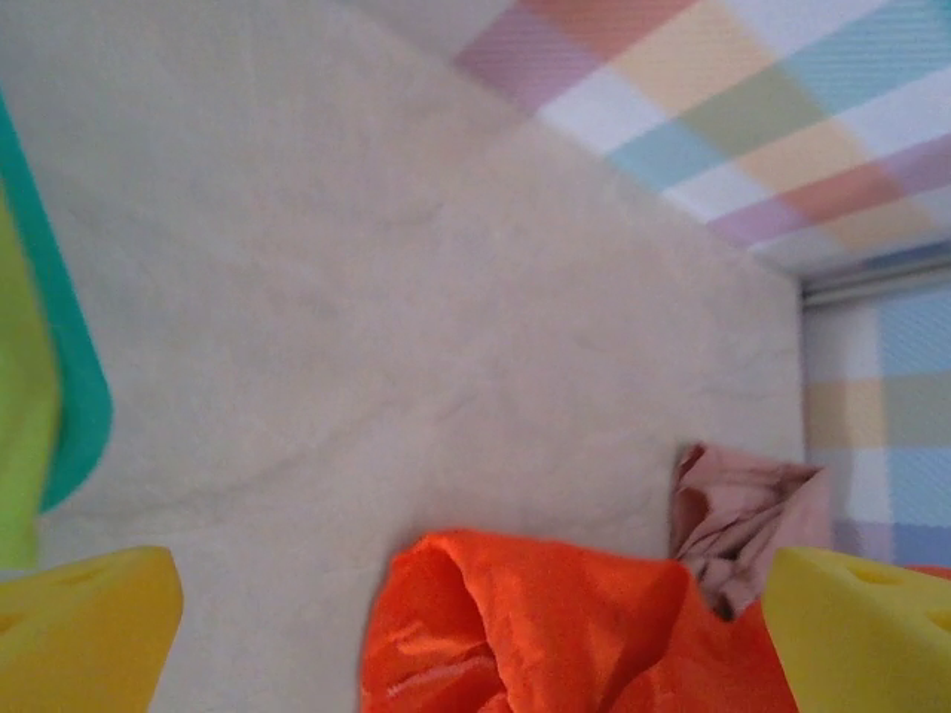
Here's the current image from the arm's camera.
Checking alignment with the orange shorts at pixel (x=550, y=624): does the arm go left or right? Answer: right
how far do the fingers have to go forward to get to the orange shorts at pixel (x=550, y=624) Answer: 19.0 cm
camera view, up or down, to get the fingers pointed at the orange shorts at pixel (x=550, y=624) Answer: down
